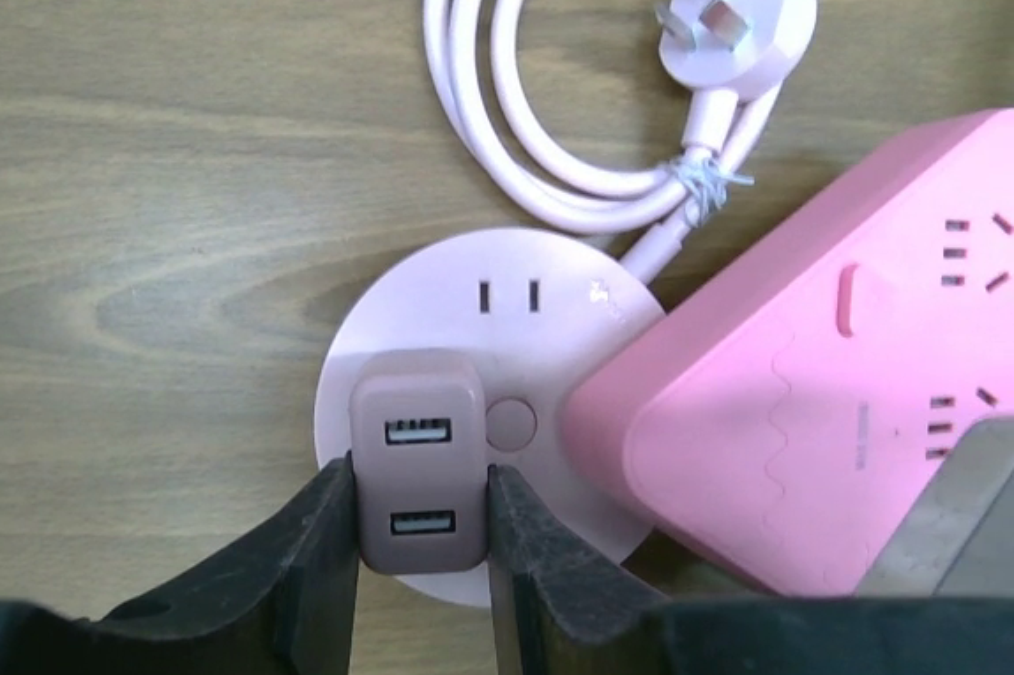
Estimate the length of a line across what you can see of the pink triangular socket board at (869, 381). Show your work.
Physical size ~ 6.9 cm
Endpoints: (759, 244), (937, 466)
Apparent size = sqrt((937 - 759)**2 + (466 - 244)**2) = 285 px
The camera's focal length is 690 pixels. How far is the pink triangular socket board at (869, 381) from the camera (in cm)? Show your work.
Depth = focal length * physical size / apparent size = 690 * 6.9 / 285 = 16.7 cm
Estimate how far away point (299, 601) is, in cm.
8.4
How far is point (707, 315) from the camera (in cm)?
16.0
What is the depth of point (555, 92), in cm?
19.6
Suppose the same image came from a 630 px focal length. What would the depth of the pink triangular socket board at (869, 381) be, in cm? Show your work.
Depth = focal length * physical size / apparent size = 630 * 6.9 / 285 = 15.3 cm
